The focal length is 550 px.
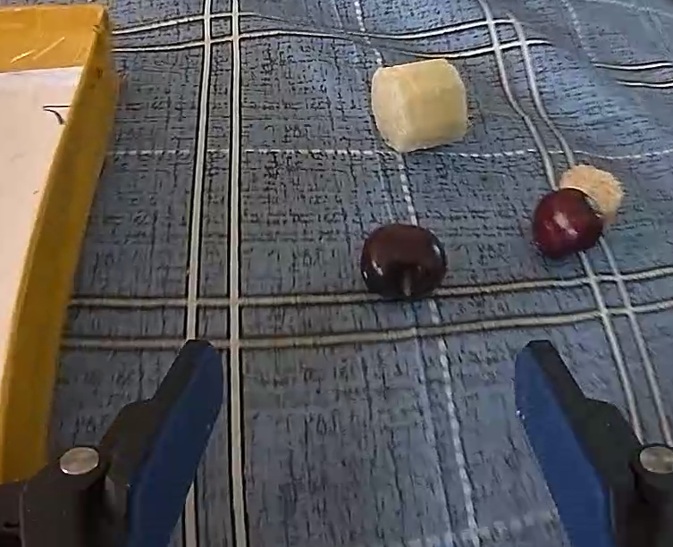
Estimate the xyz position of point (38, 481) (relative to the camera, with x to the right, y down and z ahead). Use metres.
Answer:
(-0.048, 0.035, 0.075)

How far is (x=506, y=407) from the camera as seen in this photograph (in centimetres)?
17.6

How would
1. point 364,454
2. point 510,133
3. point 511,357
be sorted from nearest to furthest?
point 364,454, point 511,357, point 510,133

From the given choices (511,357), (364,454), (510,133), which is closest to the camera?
(364,454)

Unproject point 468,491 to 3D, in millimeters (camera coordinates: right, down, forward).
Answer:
(40, 69, 160)

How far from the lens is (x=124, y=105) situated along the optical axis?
226mm

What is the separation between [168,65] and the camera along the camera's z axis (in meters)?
0.243

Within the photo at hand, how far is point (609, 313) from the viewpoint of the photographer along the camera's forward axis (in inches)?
7.87

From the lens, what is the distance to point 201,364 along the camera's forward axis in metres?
0.118

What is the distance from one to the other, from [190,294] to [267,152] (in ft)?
0.234

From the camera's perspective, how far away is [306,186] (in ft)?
0.707

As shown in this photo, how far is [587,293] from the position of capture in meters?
0.204

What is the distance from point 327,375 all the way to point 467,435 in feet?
0.163

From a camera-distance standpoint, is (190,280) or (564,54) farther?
(564,54)

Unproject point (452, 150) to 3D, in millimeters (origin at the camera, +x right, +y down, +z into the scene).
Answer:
(52, -54, 236)

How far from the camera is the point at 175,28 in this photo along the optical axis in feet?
0.822

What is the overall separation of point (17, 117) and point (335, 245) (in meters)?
0.157

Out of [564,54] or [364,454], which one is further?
[564,54]

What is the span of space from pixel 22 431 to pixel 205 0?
0.226 metres

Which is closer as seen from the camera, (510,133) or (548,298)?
(548,298)

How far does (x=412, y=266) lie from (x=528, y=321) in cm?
5.1

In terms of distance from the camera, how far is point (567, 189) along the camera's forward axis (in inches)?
7.75

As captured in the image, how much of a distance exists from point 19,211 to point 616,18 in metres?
0.373
